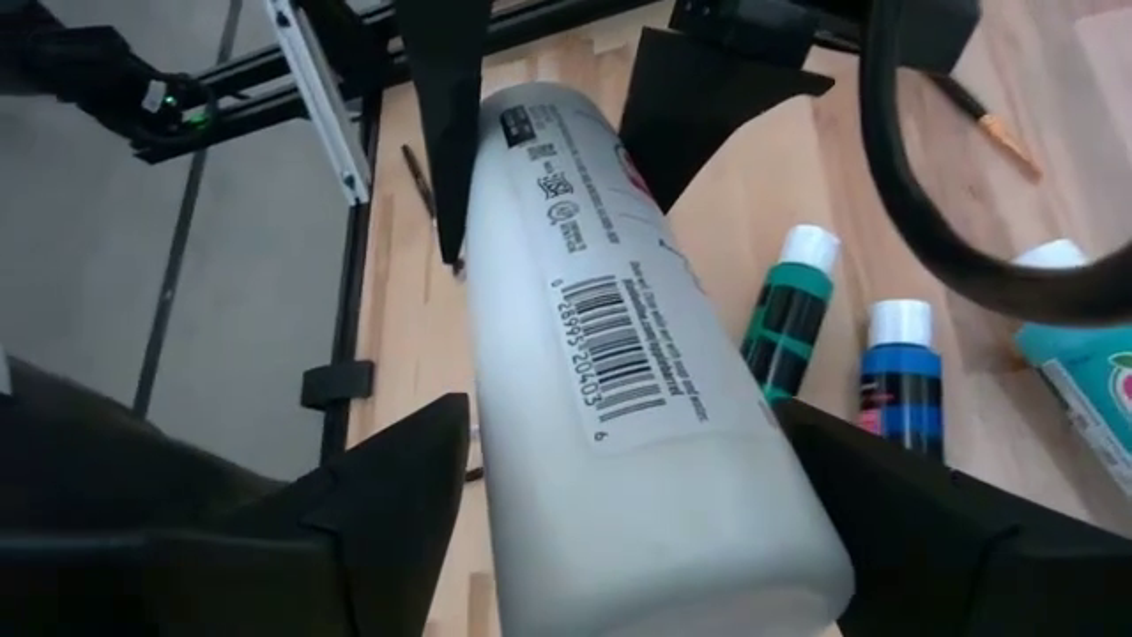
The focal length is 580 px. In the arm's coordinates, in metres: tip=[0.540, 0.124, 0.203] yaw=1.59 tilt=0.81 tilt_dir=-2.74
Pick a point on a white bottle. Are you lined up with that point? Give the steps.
White bottle: at (665, 538)
Where the gripper would land if lowered vertically: (620, 418)
Error right in the picture: about 0.015 m
Error up in the picture: about -0.021 m
Picture right, in the arm's axes = (cos(yaw), sin(yaw)) = (cos(1.59), sin(1.59)) = (-0.019, 1.000)
Picture up, in the arm's axes = (-sin(yaw), cos(yaw)) = (-1.000, -0.019)
Move = error right * picture right + error up * picture up = 0.015 * (-0.019, 1.000) + (-0.021) * (-1.000, -0.019) = (0.021, 0.015) m
Target = tip + move = (0.540, 0.124) + (0.021, 0.015) = (0.561, 0.139) m
Length of the move = sqrt(0.021^2 + 0.015^2) = 0.026 m
Lined up (within 0.02 m)? 0.026 >= 0.02, so no
